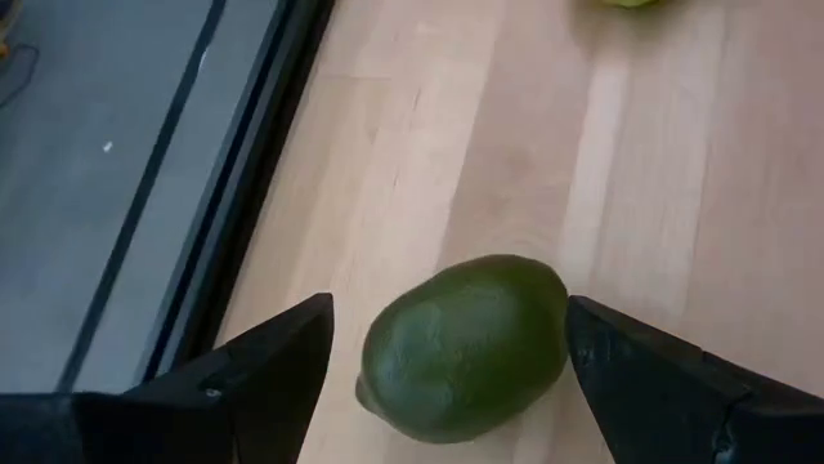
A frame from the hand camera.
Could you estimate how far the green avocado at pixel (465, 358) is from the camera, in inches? That's 4.8 in.
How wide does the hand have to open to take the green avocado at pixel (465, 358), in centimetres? Approximately 4.8 cm.
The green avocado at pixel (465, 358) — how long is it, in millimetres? close to 74 mm
